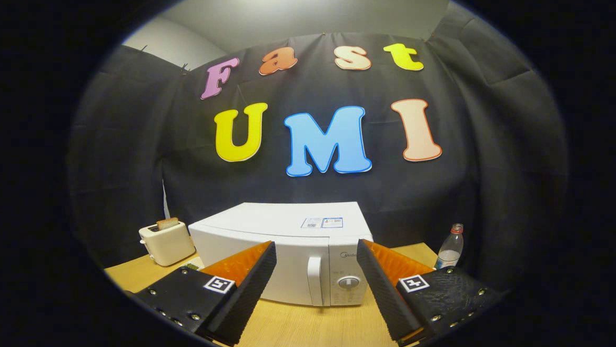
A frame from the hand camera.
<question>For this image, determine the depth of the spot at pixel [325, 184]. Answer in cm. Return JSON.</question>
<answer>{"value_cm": 66.9}</answer>
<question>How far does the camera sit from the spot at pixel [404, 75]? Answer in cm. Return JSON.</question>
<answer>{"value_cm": 59.2}</answer>
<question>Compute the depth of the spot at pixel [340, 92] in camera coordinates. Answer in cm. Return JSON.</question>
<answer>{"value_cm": 66.9}</answer>
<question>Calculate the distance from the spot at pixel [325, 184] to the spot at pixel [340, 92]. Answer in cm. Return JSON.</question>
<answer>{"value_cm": 46.1}</answer>
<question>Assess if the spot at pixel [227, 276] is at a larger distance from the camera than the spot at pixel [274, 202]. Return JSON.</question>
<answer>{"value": false}</answer>
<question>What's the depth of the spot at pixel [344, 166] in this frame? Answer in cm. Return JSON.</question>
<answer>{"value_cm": 64.5}</answer>
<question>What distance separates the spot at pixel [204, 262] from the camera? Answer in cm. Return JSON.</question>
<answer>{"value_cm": 31.5}</answer>
